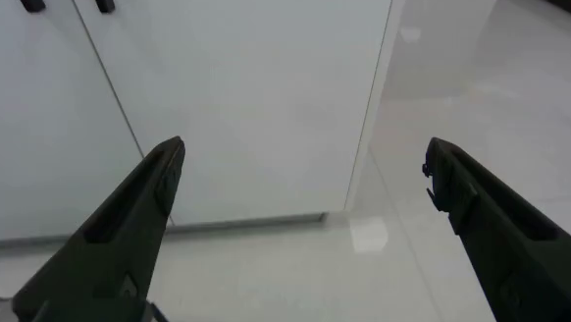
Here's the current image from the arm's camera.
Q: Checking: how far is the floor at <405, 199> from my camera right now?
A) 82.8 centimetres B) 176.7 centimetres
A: A) 82.8 centimetres
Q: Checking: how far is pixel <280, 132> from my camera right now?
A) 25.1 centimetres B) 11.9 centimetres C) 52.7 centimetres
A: C) 52.7 centimetres
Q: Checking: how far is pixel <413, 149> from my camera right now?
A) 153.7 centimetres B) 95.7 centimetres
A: B) 95.7 centimetres
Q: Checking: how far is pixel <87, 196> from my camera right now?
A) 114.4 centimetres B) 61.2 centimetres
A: B) 61.2 centimetres
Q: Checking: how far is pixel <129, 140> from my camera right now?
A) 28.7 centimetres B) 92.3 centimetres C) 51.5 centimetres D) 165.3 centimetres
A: C) 51.5 centimetres
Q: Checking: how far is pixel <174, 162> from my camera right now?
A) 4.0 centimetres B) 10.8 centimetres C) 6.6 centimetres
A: B) 10.8 centimetres
